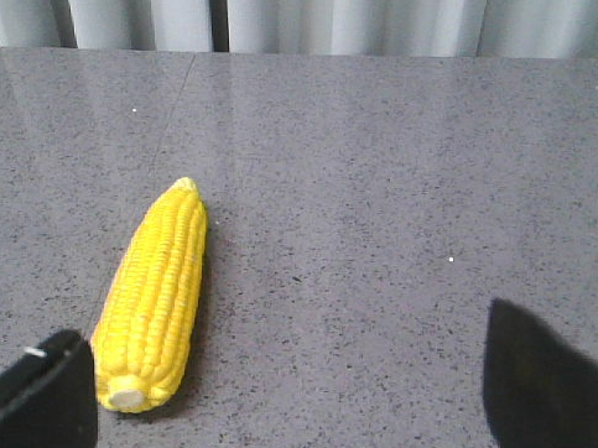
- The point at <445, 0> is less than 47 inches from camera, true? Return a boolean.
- True
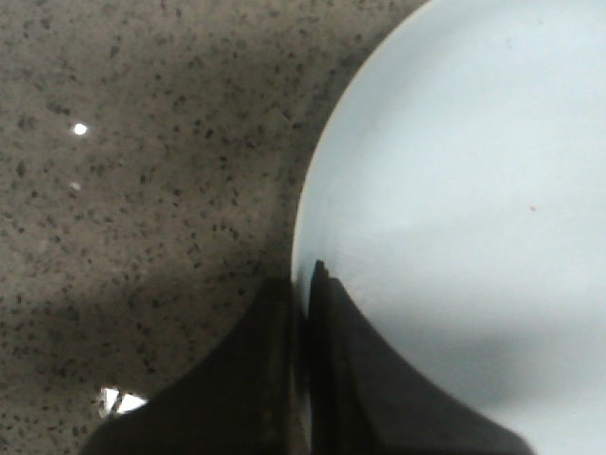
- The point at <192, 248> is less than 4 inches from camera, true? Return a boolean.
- False
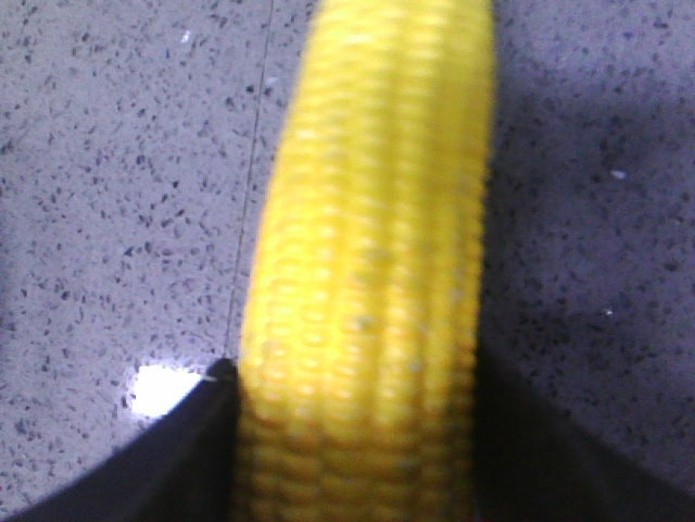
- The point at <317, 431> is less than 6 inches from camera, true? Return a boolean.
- True
